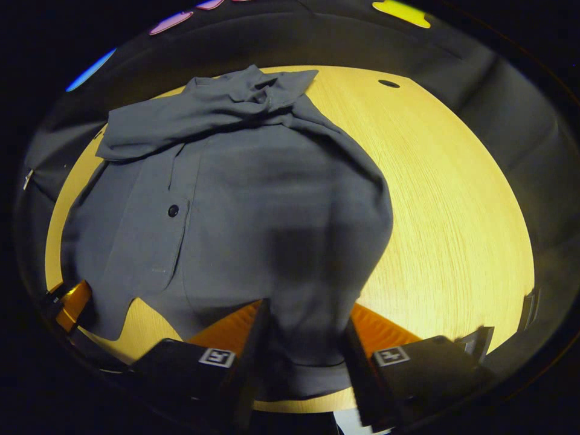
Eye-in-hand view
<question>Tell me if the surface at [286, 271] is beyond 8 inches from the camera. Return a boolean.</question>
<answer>false</answer>
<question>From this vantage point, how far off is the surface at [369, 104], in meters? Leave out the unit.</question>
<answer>0.26</answer>
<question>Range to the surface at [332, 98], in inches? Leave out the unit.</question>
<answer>11</answer>
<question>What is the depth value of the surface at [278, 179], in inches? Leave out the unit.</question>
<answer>7</answer>
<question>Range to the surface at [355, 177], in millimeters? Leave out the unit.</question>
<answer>177</answer>
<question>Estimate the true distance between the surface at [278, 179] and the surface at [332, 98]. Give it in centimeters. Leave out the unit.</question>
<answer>23</answer>
